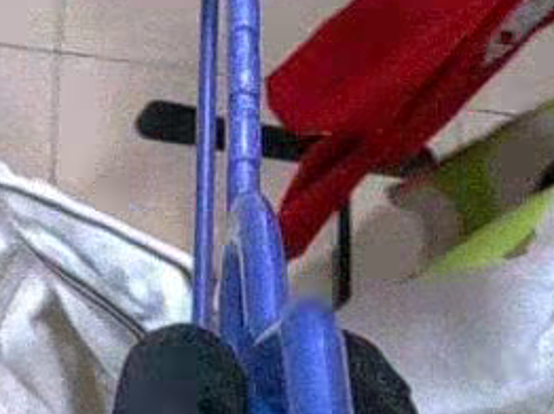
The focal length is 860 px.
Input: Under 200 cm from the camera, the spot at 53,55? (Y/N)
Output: Y
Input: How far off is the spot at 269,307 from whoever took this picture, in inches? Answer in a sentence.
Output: The camera sees the spot at 269,307 at a depth of 3.5 in.
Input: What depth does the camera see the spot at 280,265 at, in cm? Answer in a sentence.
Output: The camera is separated from the spot at 280,265 by 10.3 cm.
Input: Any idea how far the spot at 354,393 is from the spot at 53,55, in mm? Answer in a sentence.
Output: The straight-line distance between the spot at 354,393 and the spot at 53,55 is 935 mm.
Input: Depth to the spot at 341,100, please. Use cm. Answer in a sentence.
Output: The spot at 341,100 sits 49.7 cm from the camera.
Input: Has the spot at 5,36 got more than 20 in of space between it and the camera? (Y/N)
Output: Y
